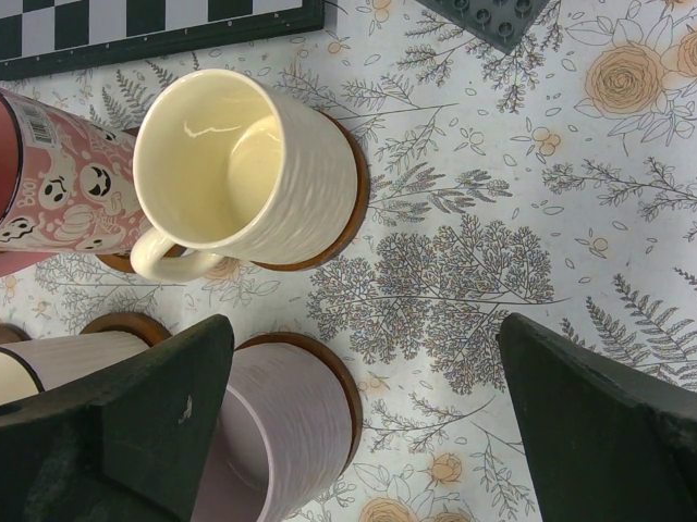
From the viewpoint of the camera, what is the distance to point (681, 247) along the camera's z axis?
0.243 m

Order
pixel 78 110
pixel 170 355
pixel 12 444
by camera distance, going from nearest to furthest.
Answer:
pixel 12 444, pixel 170 355, pixel 78 110

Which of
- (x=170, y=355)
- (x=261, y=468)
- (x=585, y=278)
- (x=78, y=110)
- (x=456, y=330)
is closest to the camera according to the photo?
(x=170, y=355)

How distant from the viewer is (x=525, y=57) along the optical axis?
0.899 ft

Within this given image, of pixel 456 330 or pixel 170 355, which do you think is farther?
pixel 456 330

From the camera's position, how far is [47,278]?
40.2 centimetres

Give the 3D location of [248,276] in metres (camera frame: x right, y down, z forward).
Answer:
(-0.070, 0.011, 0.335)

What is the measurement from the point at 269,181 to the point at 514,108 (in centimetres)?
15.7

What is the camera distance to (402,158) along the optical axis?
0.979 feet

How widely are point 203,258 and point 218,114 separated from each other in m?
0.090

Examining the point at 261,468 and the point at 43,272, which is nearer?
the point at 261,468

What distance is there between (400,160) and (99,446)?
0.825 ft

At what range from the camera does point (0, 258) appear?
30.2 cm

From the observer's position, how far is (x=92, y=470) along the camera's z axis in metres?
0.076

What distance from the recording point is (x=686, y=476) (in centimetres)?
6.0

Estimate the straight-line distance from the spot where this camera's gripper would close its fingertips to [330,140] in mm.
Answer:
146

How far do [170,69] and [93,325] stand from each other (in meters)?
0.206

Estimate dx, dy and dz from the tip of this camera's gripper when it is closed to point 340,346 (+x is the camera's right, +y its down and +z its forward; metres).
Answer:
(-0.011, 0.036, 0.161)

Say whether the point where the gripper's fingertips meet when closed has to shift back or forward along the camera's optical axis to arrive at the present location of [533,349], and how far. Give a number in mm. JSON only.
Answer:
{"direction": "back", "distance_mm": 32}

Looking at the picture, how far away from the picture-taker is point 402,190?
0.298 m

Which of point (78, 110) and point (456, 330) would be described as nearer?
point (456, 330)

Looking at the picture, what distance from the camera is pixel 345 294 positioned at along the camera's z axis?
0.309 metres

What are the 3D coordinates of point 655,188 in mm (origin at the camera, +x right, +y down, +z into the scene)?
(167, -40, 248)

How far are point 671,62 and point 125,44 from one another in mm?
359

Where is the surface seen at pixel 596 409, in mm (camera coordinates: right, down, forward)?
(46, 27, 84)

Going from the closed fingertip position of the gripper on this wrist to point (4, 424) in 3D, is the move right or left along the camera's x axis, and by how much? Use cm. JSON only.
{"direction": "left", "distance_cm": 5.2}

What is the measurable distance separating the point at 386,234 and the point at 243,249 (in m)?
0.100
